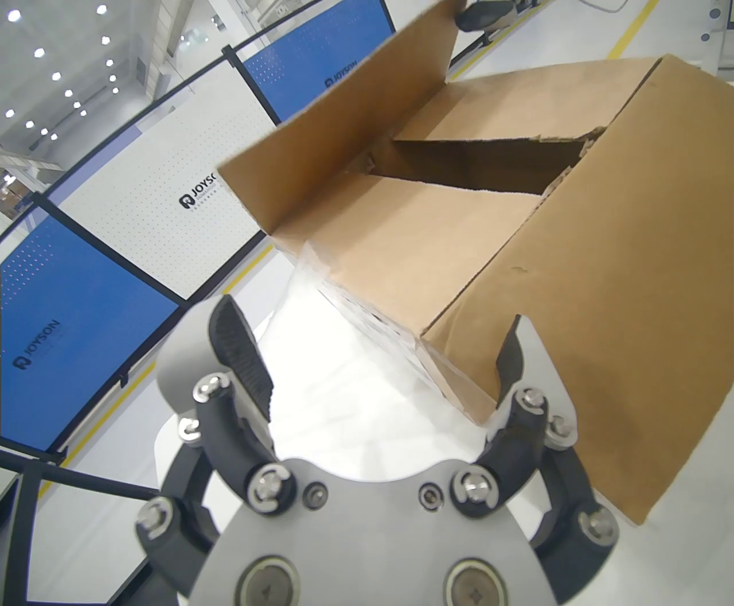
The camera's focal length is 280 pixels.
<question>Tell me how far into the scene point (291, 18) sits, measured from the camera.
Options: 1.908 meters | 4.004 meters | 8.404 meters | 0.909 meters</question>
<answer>1.908 meters</answer>
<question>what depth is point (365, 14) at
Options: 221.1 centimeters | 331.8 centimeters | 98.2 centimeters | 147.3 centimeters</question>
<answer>221.1 centimeters</answer>
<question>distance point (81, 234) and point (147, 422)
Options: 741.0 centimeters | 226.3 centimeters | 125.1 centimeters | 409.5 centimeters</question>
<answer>125.1 centimeters</answer>
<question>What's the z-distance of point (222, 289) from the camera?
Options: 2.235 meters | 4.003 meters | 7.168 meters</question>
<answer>2.235 meters</answer>
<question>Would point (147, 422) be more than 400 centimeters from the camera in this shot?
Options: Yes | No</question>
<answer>No</answer>
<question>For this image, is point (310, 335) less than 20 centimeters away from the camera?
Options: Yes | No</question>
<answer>No</answer>
